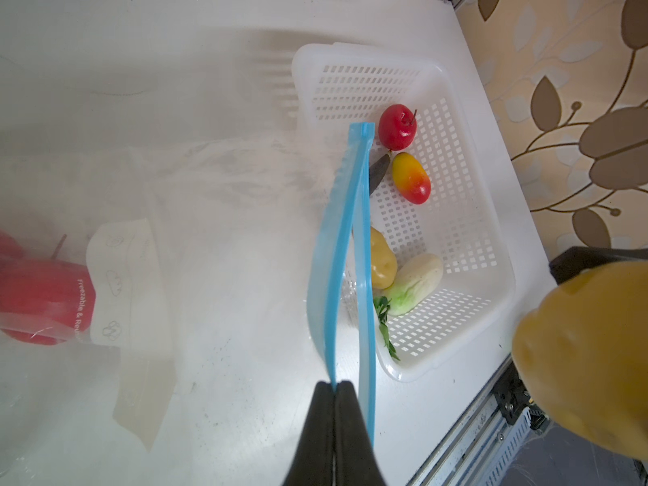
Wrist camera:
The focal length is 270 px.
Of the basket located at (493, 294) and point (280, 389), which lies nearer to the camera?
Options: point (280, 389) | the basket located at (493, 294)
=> point (280, 389)
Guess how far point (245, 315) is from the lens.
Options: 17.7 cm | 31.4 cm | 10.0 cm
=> 31.4 cm
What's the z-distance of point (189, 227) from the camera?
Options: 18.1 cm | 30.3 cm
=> 30.3 cm
